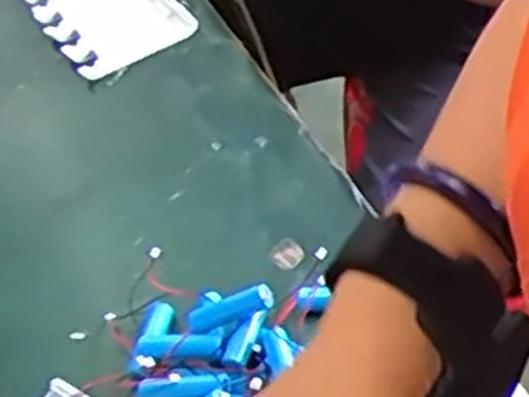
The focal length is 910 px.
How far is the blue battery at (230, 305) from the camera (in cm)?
51.0
